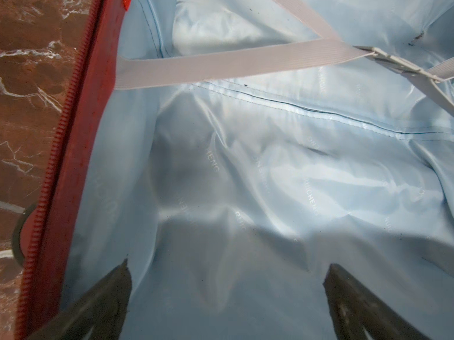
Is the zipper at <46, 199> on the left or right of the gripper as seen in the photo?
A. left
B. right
A.

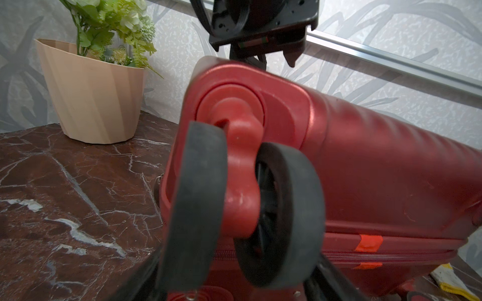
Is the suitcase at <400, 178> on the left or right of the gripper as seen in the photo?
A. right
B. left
A.

